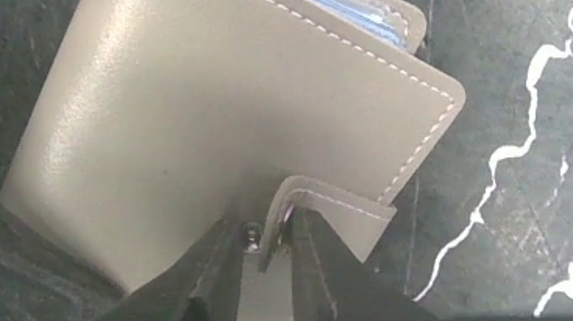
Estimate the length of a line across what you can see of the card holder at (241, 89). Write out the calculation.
Physical size ≈ 7.9 cm
Edges: (56, 55), (392, 199)
Size in pixels = √((392 − 56)² + (199 − 55)²) = 366 px
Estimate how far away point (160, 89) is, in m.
0.130
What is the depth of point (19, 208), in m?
0.138
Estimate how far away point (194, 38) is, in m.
0.127
